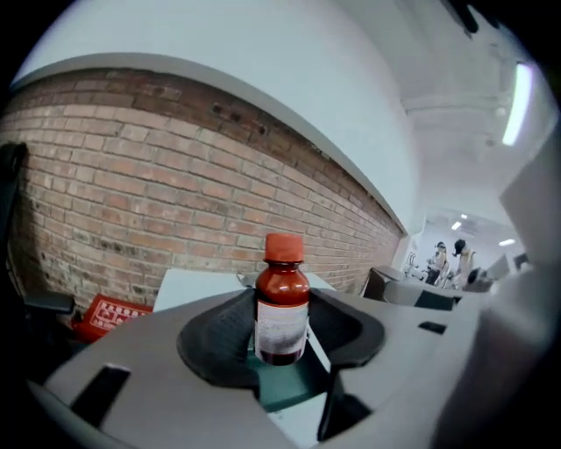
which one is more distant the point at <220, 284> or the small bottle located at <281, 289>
The point at <220, 284>
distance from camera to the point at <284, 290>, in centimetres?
9.9 centimetres
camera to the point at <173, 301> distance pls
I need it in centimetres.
30.2 centimetres
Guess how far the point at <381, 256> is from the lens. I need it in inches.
63.9 inches
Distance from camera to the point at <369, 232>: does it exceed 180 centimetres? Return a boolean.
False
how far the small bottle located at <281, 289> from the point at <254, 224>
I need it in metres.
0.492 metres
